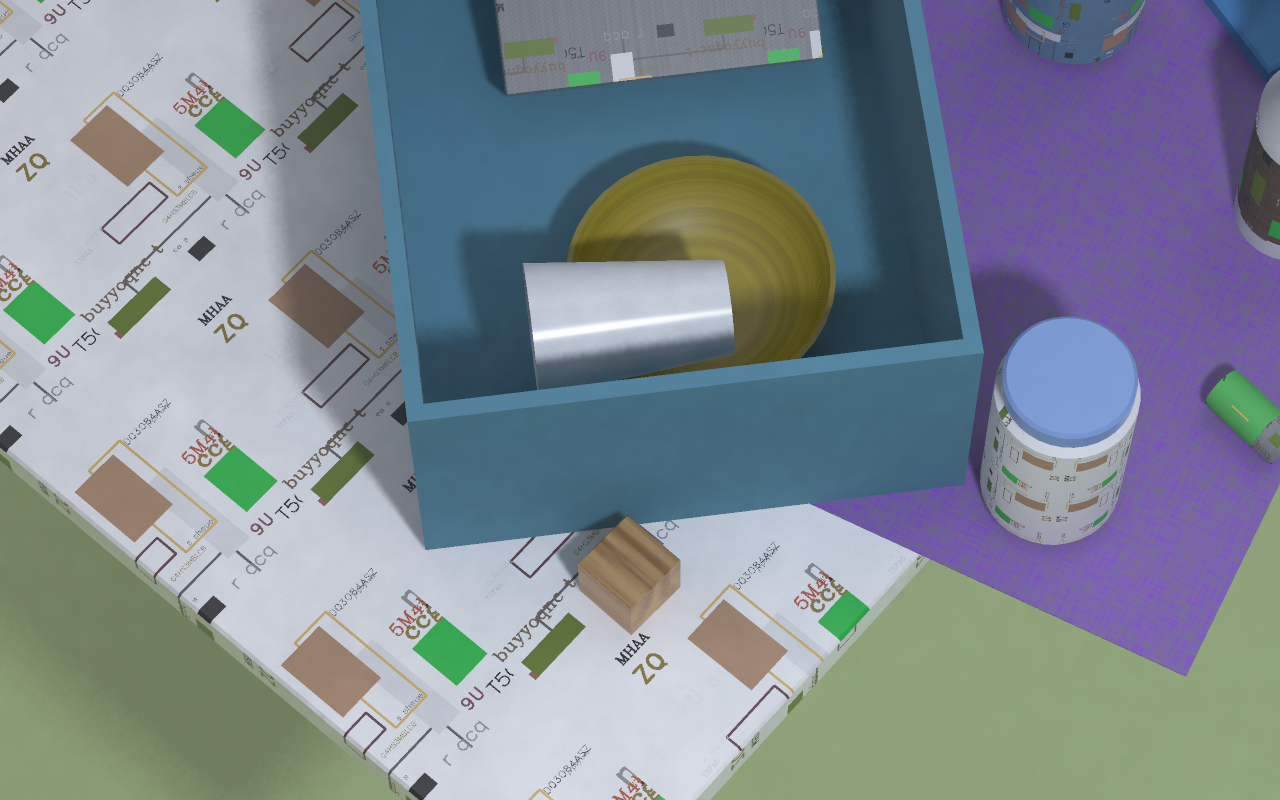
Q: How far is the cube @ column 629, row 574 from me, looking through this camera? Answer in meters.
A: It's 2.30 m away.
Q: Depth of the spot at pixel column 315, row 58 from the viewer? Answer in meters.
A: The depth is 2.48 m.
Q: Find the distance between the jar @ column 1059, row 430 and the cube @ column 629, row 574. Answer in meters.
A: Close to 0.25 m.
Q: What distance separates the jar @ column 1059, row 430 from the camera? Answer in meters.
A: About 2.22 m.
